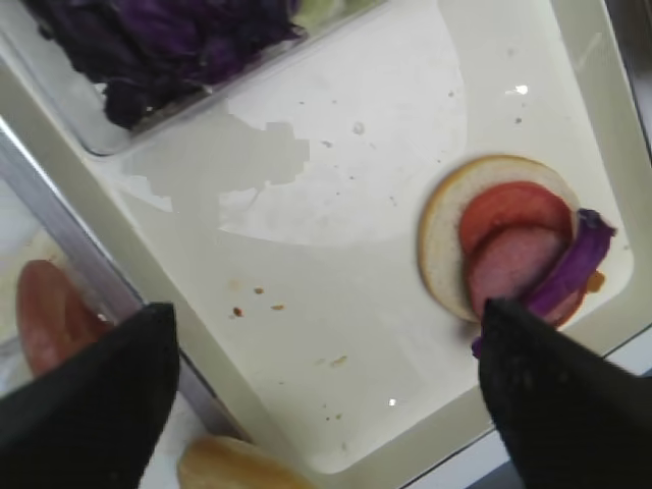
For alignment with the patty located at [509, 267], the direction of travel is right.
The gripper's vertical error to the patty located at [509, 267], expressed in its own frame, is 4.2 cm down.
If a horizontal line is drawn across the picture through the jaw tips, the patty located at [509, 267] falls above it.
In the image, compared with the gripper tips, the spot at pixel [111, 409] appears lower.
